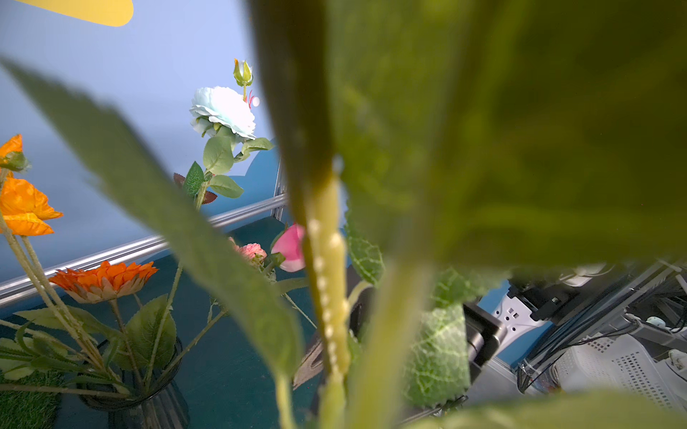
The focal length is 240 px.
* **the point at [175, 23] distance from lens:** 45.0 centimetres
* **sensor-to-point at [601, 299] distance:** 58.9 centimetres
* **camera depth of the point at [219, 188]:** 29.1 centimetres
